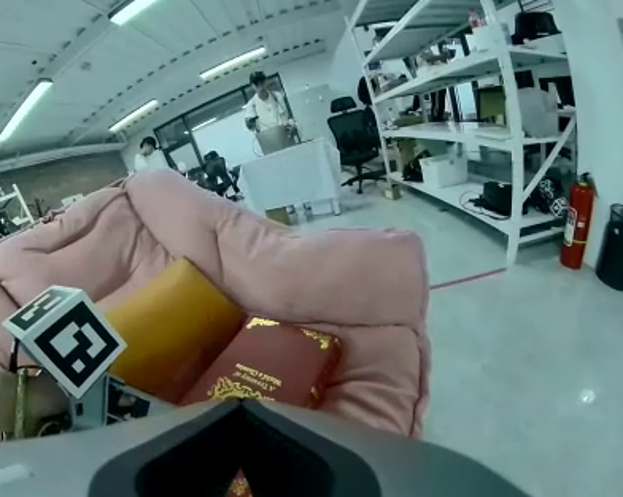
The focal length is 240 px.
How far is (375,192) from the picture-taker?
2789mm

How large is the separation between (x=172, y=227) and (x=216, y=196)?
13.3 cm

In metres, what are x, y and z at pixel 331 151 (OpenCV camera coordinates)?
(0.195, -0.863, 2.150)

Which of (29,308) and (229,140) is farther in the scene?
(229,140)

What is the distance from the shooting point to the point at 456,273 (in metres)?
1.201

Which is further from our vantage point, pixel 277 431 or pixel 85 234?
pixel 85 234

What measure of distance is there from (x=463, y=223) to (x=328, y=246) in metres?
1.635

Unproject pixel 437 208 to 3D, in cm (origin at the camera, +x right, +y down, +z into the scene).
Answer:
(104.4, -33.7, 197.5)

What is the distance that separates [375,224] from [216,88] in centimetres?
440.9

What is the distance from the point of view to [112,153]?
13.546 ft

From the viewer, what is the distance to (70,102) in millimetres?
2233

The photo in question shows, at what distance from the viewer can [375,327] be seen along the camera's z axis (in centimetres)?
38.4

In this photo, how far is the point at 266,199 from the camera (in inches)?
91.34

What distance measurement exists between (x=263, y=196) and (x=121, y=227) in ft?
6.288

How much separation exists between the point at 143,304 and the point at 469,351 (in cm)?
100.7

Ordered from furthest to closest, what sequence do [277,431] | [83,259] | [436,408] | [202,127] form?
[202,127] → [436,408] → [83,259] → [277,431]

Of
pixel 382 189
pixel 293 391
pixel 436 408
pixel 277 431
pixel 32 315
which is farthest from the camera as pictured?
pixel 382 189

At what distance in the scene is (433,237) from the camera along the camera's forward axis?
1594 mm

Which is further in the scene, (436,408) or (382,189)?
(382,189)

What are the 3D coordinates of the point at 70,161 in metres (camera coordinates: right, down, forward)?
(-4.452, -1.919, 3.106)

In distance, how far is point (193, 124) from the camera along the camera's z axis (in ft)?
14.369

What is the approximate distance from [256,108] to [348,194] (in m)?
1.424

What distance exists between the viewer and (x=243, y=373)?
314 millimetres
